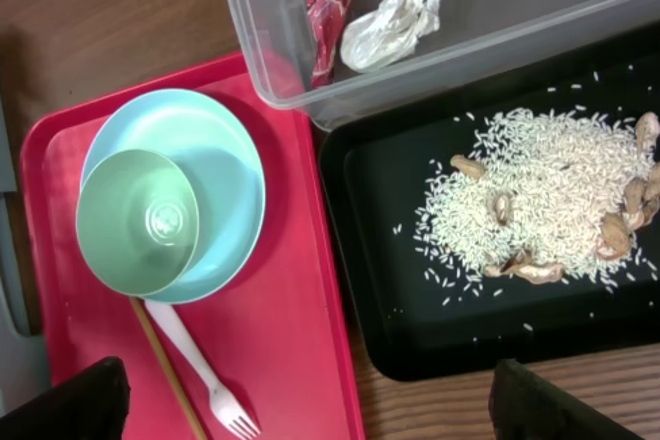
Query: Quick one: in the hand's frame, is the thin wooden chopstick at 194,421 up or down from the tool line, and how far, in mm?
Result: down by 254
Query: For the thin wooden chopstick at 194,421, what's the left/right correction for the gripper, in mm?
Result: left by 103
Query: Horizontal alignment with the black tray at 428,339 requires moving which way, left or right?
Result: right
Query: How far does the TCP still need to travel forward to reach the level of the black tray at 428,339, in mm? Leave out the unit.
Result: 195
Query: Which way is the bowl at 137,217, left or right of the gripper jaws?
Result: left
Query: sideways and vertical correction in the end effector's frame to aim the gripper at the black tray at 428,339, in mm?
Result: right by 90, then down by 151
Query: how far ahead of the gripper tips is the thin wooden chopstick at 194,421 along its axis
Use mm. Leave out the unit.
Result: 206
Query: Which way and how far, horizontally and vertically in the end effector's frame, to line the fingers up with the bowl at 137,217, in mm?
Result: left by 159, then down by 95
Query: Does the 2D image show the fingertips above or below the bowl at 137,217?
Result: below
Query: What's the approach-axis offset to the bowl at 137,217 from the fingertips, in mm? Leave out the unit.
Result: 294
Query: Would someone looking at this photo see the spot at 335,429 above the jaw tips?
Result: no
